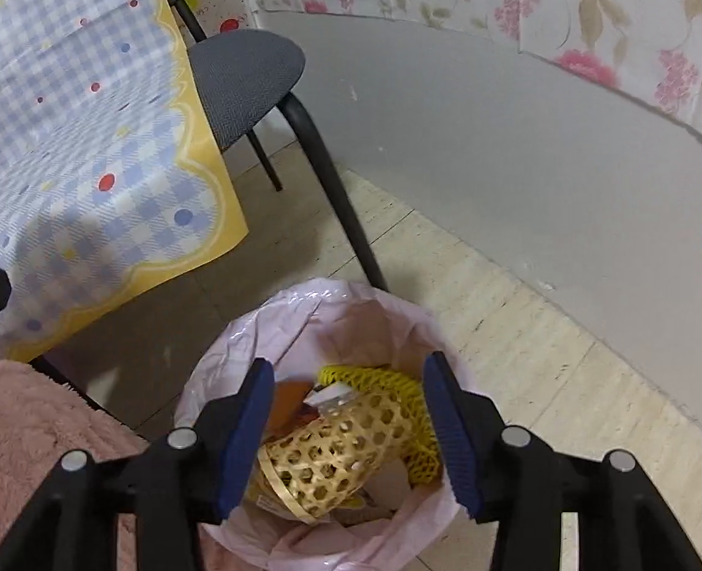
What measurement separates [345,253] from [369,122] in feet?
0.88

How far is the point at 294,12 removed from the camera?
23.90 inches

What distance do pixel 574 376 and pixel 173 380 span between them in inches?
28.52

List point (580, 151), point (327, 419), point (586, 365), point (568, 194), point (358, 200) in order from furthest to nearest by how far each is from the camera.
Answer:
point (358, 200), point (586, 365), point (568, 194), point (580, 151), point (327, 419)

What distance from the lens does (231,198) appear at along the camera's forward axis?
0.27 meters

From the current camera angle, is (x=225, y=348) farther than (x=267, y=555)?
Yes

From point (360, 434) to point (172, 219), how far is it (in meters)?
0.23

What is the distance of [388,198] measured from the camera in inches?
32.28

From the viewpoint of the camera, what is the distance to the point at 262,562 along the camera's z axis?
226mm

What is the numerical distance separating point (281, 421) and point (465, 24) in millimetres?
526

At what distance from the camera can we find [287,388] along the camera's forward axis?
0.42 m

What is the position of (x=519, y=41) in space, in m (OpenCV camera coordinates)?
(0.194, -0.275, 0.331)

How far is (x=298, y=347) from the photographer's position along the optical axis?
0.40 meters

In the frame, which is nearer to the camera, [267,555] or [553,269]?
[267,555]

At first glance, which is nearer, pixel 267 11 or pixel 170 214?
pixel 170 214

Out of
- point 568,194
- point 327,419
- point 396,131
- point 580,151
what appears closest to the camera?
point 327,419

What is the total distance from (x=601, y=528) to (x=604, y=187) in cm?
44.1

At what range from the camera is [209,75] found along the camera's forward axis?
28.2 cm

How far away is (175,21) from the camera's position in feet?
1.40

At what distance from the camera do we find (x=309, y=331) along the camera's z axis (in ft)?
1.27

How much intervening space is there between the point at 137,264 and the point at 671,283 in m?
0.58

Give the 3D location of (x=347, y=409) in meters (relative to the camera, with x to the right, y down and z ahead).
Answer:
(-0.003, 0.113, 0.331)

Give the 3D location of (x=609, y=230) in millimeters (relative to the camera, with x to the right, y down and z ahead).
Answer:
(335, -69, 400)
